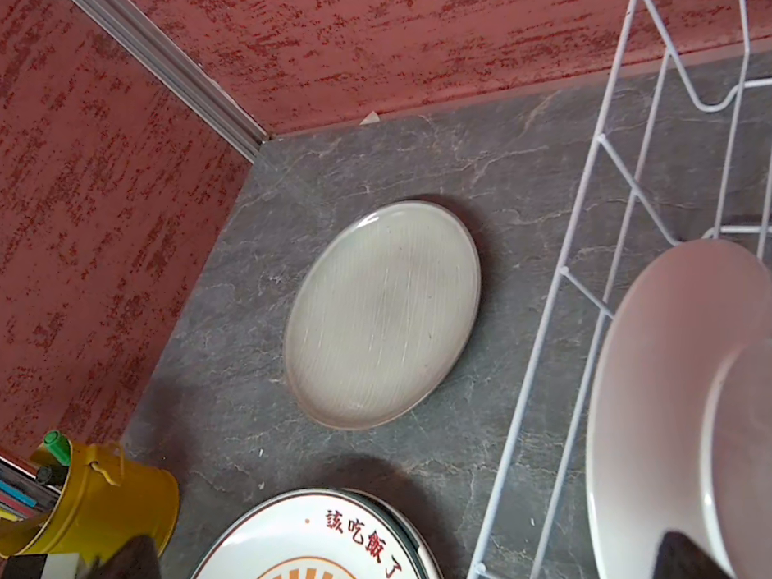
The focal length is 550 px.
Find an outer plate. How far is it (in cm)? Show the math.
Pixel: (387, 297)
Edge pixels: (314, 418), (450, 214)
Apparent span = √((450 − 314)² + (418 − 214)²) = 245 px
Actual span ≈ 20.2 cm
Depth = focal length × actual span ÷ apparent span = 550 × 20.2 ÷ 245 = 45.3 cm
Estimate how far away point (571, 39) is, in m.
0.507
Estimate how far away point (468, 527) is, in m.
0.372
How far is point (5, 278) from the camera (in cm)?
59.9
